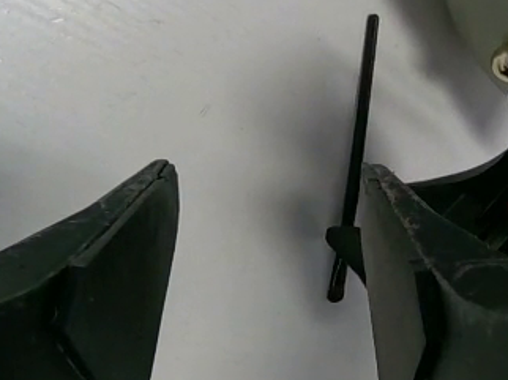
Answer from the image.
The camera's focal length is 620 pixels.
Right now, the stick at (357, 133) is 22 centimeters from the gripper tips.
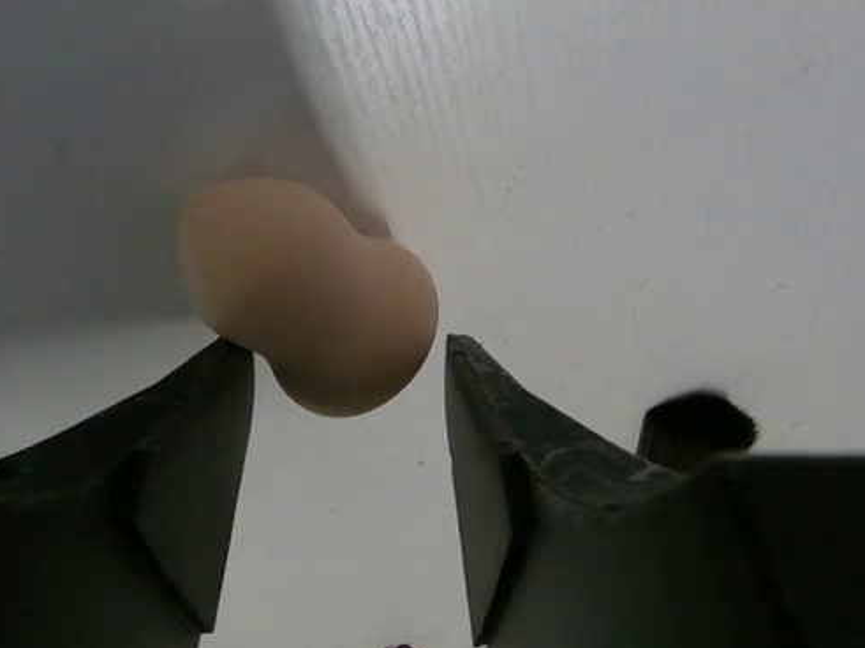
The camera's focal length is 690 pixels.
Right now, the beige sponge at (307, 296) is 3 centimeters from the gripper tips.
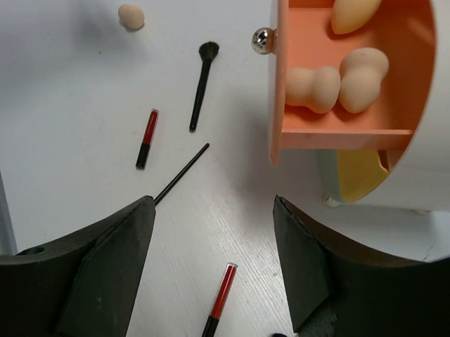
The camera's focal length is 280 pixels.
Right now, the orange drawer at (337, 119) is 15 centimeters from the gripper tips.
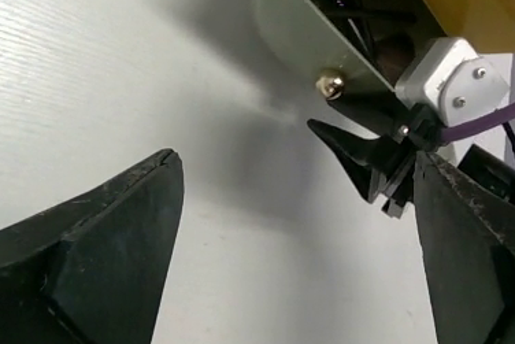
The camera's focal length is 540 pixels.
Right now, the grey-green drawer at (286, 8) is 18 centimeters from the gripper tips.
